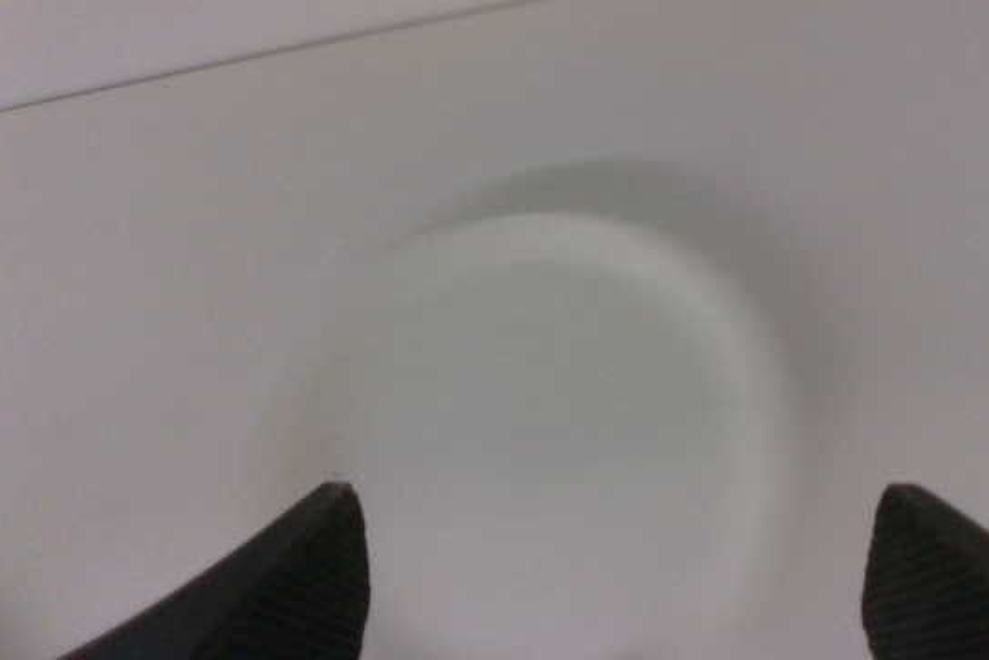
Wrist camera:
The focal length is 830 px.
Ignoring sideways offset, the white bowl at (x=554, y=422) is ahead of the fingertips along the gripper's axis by 0.175 m.
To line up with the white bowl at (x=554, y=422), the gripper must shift left.
